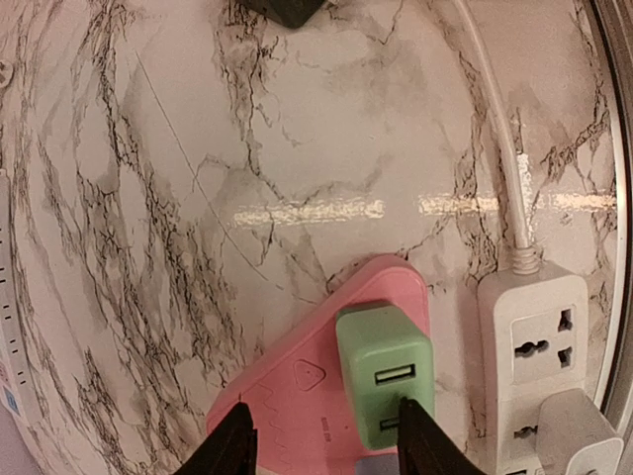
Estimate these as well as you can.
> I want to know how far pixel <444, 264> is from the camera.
0.160 m.
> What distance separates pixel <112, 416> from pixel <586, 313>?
0.361 m.
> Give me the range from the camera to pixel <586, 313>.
0.118 m.
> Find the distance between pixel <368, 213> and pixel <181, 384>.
0.174 m.
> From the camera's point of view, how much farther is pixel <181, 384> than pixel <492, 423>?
0.063 m.
